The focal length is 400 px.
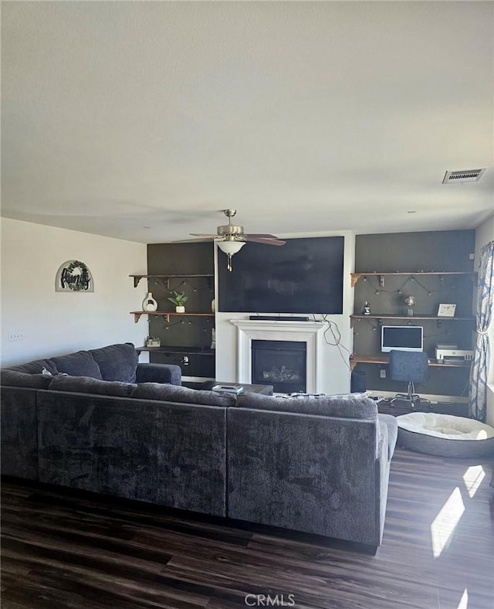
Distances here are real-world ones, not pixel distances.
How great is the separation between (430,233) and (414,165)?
3.73m

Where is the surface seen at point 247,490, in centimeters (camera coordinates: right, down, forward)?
(0, 126, 271)

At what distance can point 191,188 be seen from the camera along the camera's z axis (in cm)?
337

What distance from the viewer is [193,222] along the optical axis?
503 centimetres

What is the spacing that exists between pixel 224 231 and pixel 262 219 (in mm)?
996

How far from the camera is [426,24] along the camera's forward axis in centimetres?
128

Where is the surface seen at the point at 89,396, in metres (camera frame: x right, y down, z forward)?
(-1.23, 0.71, 3.10)

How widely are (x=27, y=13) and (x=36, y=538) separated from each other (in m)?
2.92

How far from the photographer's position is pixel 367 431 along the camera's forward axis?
8.20 ft

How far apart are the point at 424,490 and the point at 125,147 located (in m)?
3.44

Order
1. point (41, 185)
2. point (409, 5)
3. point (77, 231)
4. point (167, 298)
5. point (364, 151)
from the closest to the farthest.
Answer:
point (409, 5) < point (364, 151) < point (41, 185) < point (77, 231) < point (167, 298)

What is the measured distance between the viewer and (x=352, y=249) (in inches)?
243

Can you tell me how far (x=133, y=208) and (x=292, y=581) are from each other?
348 centimetres

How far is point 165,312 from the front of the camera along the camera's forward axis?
7.13 m

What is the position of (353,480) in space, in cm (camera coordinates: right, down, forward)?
(68, 111, 252)

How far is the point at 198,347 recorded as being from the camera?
23.7ft

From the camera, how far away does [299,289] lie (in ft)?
20.5

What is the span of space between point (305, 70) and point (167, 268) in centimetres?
606

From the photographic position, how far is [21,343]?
4.73 metres

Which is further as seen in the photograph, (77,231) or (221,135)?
(77,231)

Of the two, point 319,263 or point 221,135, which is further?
point 319,263

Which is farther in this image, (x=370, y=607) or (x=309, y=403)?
(x=309, y=403)

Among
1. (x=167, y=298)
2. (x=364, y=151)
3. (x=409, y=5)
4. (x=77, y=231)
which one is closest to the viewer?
(x=409, y=5)
